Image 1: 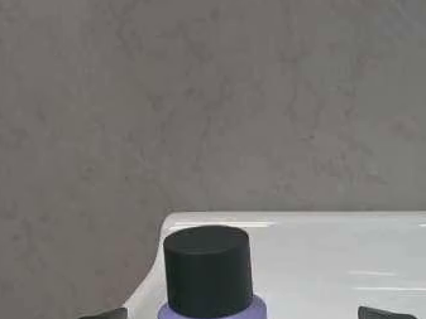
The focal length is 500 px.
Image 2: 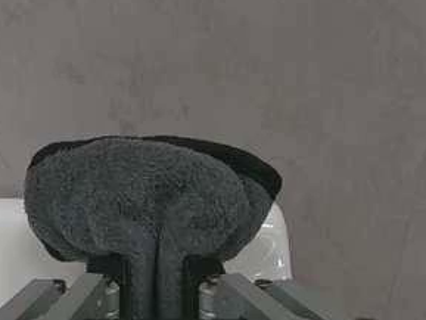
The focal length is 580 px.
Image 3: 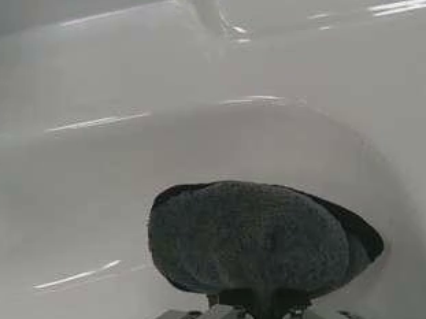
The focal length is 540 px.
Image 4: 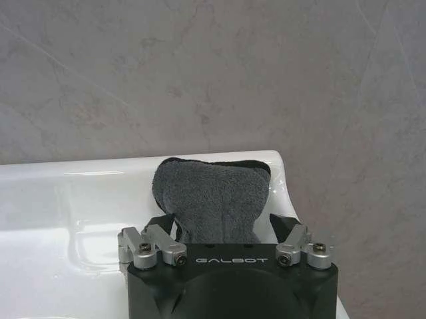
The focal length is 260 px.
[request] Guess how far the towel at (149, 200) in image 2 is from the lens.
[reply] 182 millimetres
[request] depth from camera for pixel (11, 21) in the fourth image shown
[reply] 186 millimetres
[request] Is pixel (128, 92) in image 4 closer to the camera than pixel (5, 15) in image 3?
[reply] yes
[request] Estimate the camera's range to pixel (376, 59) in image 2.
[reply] 283 millimetres
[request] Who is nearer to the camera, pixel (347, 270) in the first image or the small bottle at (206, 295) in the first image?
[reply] the small bottle at (206, 295) in the first image
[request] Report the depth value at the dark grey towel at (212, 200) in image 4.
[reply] 201 millimetres
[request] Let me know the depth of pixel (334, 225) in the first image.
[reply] 364 millimetres
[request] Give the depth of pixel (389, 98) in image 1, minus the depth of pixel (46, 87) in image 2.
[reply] 95 millimetres
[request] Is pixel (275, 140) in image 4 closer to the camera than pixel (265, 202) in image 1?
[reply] yes
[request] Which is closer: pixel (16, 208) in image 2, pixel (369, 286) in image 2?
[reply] pixel (16, 208) in image 2
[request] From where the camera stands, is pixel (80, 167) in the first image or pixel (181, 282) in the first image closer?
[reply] pixel (181, 282) in the first image
